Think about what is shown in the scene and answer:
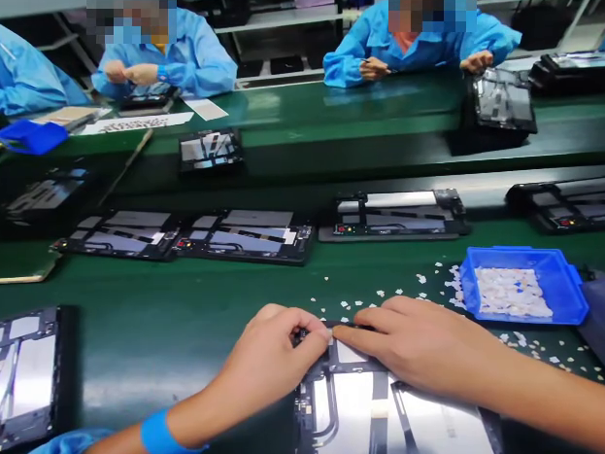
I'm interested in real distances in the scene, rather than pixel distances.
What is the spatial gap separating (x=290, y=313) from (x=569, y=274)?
0.377 meters

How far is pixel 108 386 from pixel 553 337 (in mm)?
622

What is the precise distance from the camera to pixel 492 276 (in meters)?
0.456

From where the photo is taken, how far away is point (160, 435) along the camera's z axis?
20.3cm

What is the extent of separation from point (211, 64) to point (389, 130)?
0.695 metres

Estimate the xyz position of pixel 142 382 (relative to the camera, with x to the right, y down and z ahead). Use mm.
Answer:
(-223, 285, 392)

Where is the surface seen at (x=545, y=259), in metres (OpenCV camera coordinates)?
(0.353, 0.064, 0.430)

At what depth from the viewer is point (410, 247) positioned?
1.743 feet

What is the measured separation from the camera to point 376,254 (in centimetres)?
52.5

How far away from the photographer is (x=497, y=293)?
43.1 cm

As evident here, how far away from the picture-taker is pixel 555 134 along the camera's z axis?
741 millimetres

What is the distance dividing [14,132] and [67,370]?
922 millimetres

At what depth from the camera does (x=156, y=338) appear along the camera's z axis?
0.440 metres

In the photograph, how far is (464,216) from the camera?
575 millimetres

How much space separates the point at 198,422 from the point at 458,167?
75.9cm

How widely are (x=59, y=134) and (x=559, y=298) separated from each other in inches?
50.30

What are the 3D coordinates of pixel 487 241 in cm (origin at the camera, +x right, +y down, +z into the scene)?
(32.3, 3.6, 52.7)

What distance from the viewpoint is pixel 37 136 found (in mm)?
948
